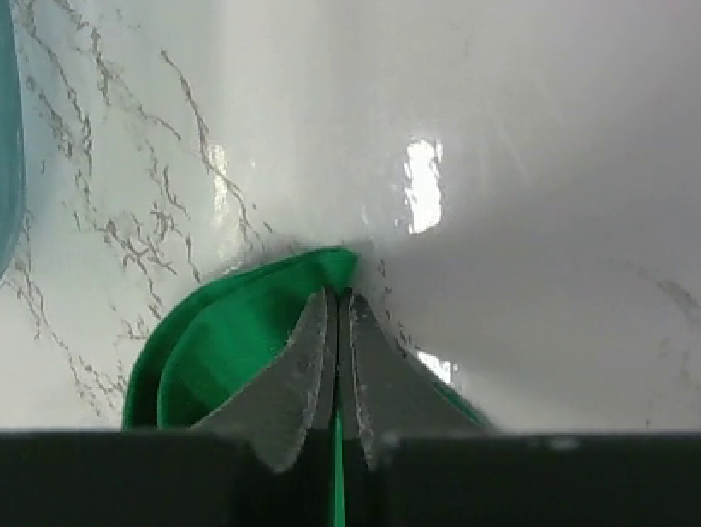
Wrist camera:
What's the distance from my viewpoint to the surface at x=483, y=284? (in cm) About 13.8 centimetres from the camera.
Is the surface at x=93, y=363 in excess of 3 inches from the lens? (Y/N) Y
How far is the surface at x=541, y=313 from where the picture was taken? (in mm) Around 134 millimetres.
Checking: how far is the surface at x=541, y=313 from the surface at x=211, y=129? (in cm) Around 8.5 centimetres, point to point.
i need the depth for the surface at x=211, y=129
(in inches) Roughly 6.2 inches from the viewpoint.
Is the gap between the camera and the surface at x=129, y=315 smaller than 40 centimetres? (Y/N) Y
